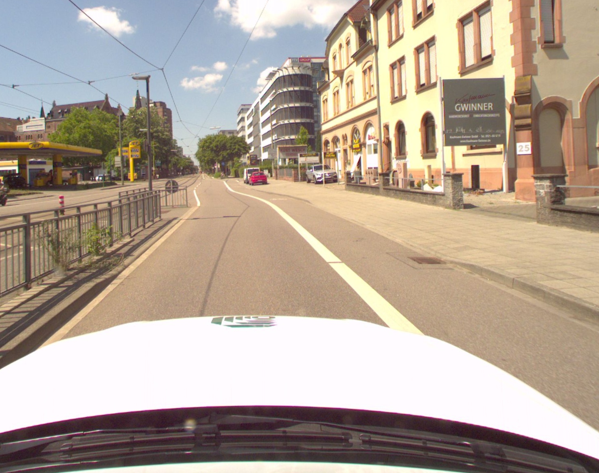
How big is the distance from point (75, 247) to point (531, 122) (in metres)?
13.6

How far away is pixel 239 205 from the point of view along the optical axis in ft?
56.6

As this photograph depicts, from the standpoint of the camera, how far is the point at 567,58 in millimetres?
13668

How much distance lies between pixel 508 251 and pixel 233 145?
243 ft

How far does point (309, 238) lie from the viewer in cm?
892

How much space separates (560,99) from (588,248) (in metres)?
9.30

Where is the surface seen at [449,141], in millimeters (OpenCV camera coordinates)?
(4892, -3174, 13707)

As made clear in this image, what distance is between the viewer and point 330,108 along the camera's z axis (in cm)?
3671

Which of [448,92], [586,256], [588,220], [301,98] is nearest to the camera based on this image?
[586,256]

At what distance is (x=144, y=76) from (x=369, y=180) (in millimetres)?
14362

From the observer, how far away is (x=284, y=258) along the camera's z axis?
22.6 ft

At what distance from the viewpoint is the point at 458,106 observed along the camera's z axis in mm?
13558

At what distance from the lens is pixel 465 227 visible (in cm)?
943

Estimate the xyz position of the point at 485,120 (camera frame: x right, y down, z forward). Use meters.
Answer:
(6.10, -3.87, 13.76)

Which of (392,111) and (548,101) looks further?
(392,111)

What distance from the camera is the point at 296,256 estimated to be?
707cm

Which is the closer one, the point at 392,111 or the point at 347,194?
the point at 347,194

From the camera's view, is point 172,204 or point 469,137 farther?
point 172,204

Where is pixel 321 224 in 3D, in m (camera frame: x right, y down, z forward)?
(0.55, -0.36, 10.99)

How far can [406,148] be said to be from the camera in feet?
74.9

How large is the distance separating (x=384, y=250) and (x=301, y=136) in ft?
217

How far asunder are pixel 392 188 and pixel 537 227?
8287 mm

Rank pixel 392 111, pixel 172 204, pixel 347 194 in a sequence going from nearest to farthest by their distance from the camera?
pixel 172 204, pixel 347 194, pixel 392 111
